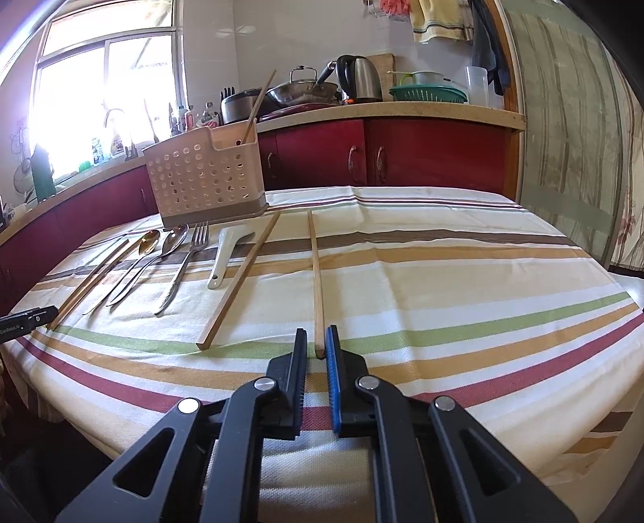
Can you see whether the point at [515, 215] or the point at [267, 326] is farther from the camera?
The point at [515, 215]
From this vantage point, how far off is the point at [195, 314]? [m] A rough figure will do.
0.16 meters
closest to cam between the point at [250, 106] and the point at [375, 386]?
The point at [375, 386]
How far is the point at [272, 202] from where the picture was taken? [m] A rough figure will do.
0.40 meters
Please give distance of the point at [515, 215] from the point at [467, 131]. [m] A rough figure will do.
0.28 meters
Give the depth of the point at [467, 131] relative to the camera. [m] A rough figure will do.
0.42 meters
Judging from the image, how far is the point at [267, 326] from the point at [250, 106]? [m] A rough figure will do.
1.22 meters
